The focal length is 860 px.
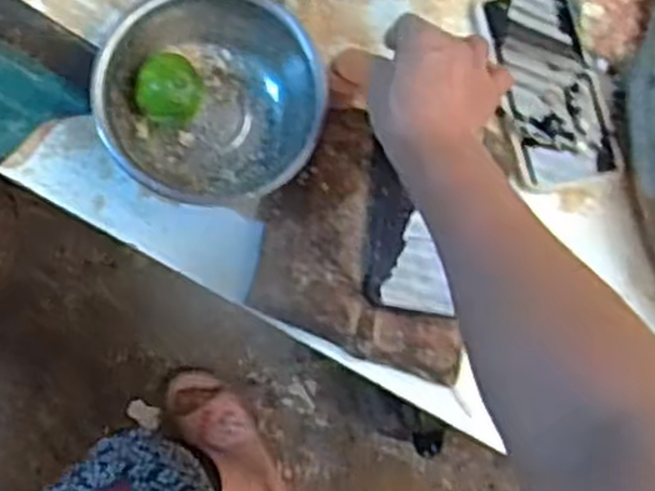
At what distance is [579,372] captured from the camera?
0.388 meters

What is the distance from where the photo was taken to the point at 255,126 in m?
0.675

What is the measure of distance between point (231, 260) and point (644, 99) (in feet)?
1.141

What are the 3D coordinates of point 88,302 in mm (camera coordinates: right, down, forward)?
(-369, 88, 1282)

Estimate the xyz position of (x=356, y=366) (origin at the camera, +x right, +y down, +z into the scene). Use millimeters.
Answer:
(16, 87, 652)

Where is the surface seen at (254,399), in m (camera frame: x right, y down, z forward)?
(-0.117, 0.226, 1.307)

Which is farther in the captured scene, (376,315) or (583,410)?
(376,315)

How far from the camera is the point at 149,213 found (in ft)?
2.112

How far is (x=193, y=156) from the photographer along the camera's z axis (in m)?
0.654

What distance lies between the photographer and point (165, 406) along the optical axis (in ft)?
4.165

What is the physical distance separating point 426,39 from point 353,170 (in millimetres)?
146

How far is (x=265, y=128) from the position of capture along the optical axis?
0.672 metres

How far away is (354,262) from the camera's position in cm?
65.8

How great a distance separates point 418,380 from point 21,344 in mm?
819

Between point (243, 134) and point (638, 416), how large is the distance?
0.391 m

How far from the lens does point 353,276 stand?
65.6 centimetres

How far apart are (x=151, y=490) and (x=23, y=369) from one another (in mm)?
646

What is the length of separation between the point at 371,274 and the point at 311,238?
5.1 cm

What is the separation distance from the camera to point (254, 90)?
26.47 inches
